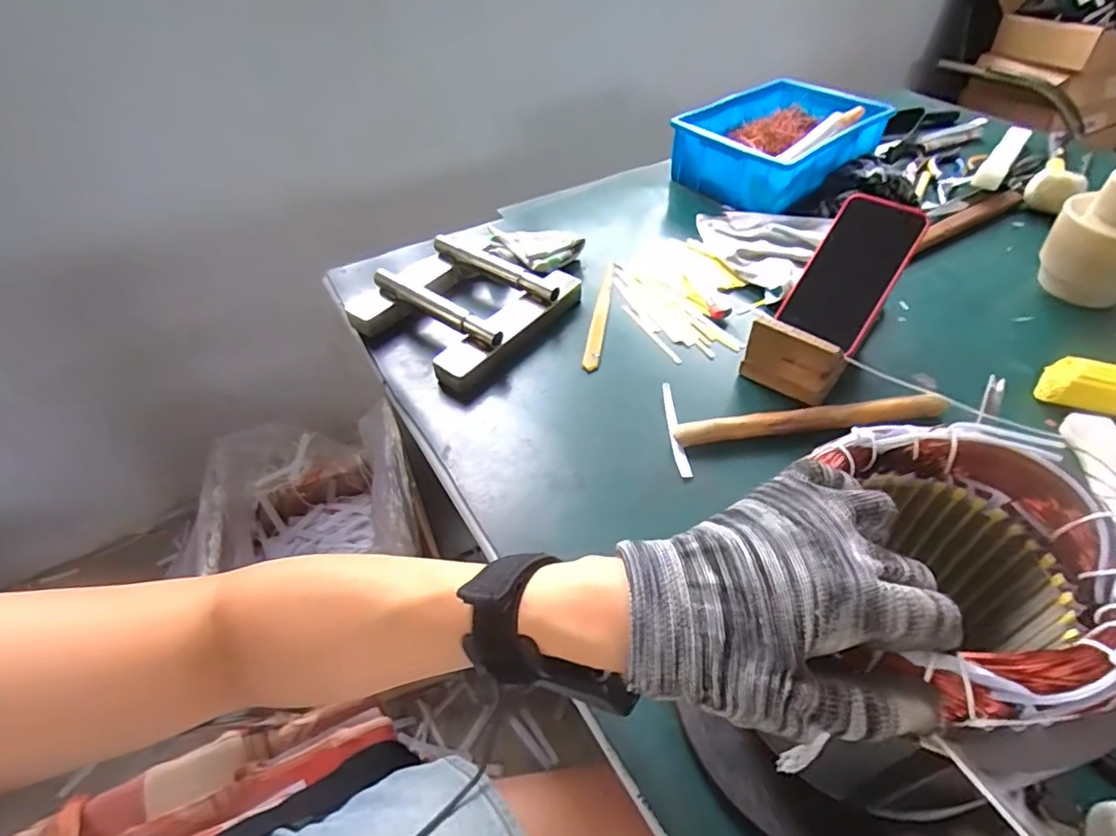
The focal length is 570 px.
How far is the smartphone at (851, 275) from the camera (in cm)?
55.9
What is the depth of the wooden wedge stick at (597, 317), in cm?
64.1
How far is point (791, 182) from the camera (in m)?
0.81
